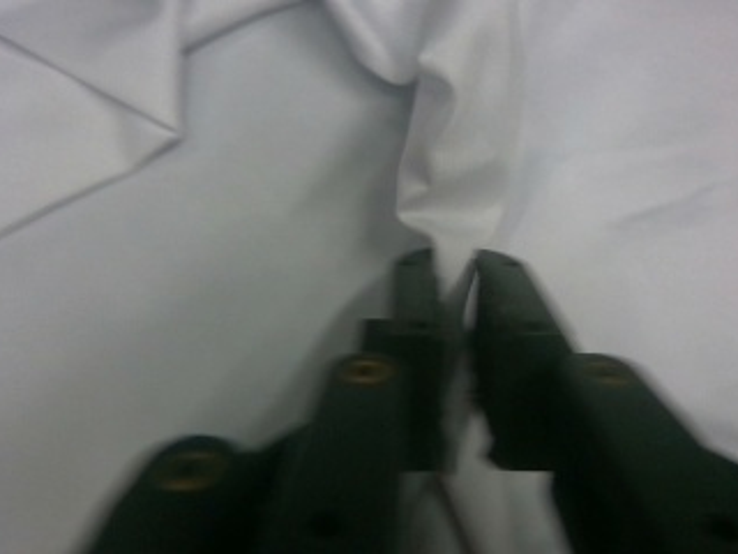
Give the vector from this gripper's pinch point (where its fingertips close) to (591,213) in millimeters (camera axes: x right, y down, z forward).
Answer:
(38, -24, 12)

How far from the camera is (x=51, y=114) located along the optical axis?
129mm

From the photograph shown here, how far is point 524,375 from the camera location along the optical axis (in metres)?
0.075

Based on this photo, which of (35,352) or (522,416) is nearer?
(522,416)

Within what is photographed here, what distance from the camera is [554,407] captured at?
0.235 feet

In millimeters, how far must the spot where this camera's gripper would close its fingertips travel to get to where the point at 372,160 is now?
41

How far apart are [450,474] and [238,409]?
1.72 inches

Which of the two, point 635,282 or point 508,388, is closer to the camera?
point 508,388

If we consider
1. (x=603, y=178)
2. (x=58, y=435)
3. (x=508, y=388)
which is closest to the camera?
(x=508, y=388)

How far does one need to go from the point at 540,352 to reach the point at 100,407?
0.277 feet

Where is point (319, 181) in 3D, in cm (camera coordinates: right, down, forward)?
(-1.2, -2.3, 12.4)

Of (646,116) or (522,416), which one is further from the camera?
(646,116)

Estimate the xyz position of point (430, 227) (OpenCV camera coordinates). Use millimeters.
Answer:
(13, -10, 103)

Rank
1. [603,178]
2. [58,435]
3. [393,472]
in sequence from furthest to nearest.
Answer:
[603,178], [58,435], [393,472]

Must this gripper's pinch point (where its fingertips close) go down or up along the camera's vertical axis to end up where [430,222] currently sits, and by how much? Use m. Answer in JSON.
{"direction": "up", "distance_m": 0.019}

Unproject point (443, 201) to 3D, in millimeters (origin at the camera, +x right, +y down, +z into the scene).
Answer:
(16, -16, 106)

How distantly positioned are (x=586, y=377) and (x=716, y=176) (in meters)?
0.099

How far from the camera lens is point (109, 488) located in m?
0.096

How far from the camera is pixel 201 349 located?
0.351 ft

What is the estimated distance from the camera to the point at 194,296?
11.1cm

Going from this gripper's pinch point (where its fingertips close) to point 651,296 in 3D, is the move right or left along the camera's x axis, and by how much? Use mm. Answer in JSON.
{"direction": "right", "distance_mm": 49}

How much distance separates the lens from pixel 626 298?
0.115 metres

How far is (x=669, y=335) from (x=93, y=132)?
14.7cm

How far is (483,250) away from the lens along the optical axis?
10.3 centimetres

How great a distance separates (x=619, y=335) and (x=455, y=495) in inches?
2.12

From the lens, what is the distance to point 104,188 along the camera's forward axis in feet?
0.400

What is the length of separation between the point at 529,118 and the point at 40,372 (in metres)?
0.124
